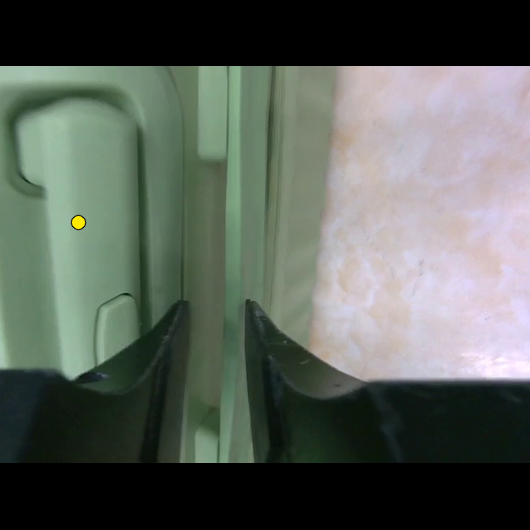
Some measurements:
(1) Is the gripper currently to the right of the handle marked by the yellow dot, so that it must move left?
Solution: Yes.
